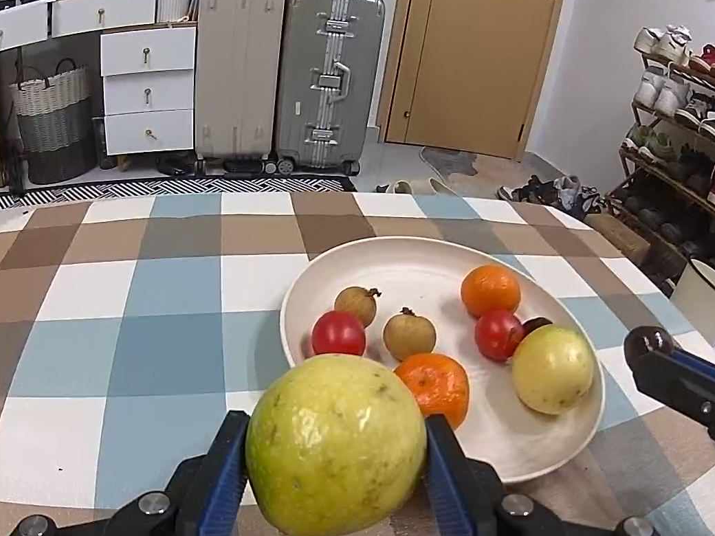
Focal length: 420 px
In image coordinates, must the large yellow-green fruit at <337, 442> move up or down to reach the white plate at <417, 275>?
up
The large yellow-green fruit at <337, 442> wider than 1.9 cm?
yes
Looking at the large yellow-green fruit at <337, 442>, would the white plate at <417, 275> have to come closer to the camera or go farther from it to end up there?
closer
